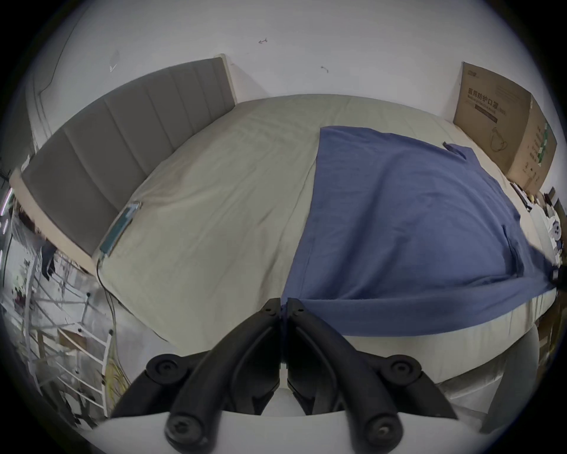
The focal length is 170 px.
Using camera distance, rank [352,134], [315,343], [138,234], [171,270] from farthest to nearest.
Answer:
[352,134] > [138,234] > [171,270] > [315,343]

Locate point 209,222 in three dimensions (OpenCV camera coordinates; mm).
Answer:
(-118, -8, 249)

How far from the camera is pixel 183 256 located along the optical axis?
0.216 metres

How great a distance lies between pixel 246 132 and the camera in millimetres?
463

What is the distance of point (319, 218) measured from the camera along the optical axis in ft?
0.736

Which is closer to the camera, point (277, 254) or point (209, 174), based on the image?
point (277, 254)

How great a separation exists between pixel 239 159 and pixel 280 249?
0.259m

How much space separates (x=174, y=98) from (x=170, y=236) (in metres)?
0.610

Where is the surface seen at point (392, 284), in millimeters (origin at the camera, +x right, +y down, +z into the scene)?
(120, 62, 153)

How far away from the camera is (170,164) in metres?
0.435

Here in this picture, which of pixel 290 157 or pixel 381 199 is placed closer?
pixel 381 199

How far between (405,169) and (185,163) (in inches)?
21.59

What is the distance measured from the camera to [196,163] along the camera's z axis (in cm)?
39.3

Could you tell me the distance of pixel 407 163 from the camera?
27.4 centimetres

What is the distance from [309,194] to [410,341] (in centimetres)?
24.1

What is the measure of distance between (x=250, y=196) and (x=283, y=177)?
68 mm

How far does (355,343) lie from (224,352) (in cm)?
13.1

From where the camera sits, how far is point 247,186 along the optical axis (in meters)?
0.291

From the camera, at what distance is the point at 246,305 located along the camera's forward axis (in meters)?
0.167

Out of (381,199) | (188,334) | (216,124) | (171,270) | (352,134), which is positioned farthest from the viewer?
(216,124)

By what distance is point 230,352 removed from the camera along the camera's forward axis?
0.172 ft

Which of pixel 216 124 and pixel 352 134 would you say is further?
pixel 216 124

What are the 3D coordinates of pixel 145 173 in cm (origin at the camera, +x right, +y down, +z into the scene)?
(-46.7, -18.2, 41.8)
